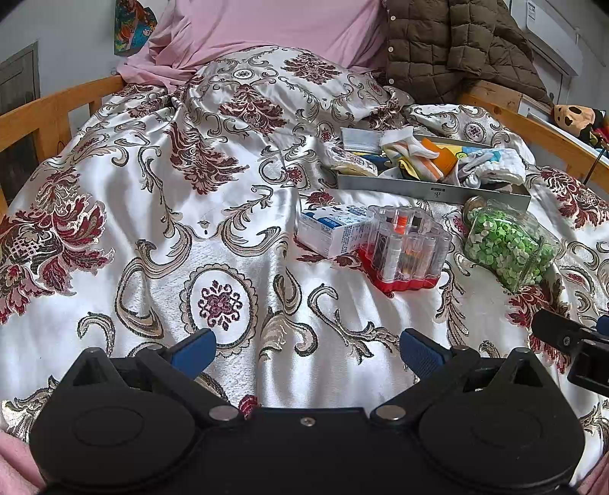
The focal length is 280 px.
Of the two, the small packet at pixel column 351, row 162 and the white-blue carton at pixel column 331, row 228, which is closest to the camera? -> the white-blue carton
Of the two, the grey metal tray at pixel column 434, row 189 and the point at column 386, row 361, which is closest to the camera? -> the point at column 386, row 361
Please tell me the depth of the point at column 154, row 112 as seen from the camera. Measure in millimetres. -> 413 mm
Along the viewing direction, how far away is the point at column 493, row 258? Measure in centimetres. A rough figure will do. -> 34 cm
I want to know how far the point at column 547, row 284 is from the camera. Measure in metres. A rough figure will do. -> 0.30 m
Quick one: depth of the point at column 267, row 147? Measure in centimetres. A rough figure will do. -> 48 cm
